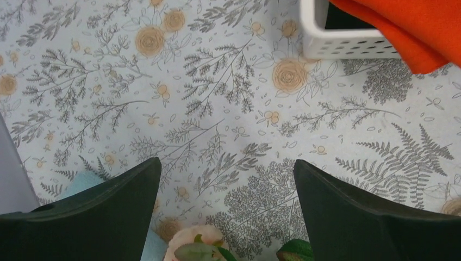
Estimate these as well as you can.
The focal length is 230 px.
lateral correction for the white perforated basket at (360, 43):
Right by 11.6 cm
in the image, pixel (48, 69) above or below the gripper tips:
Above
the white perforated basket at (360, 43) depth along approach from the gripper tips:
11.0 cm
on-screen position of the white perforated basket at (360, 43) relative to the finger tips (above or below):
Above
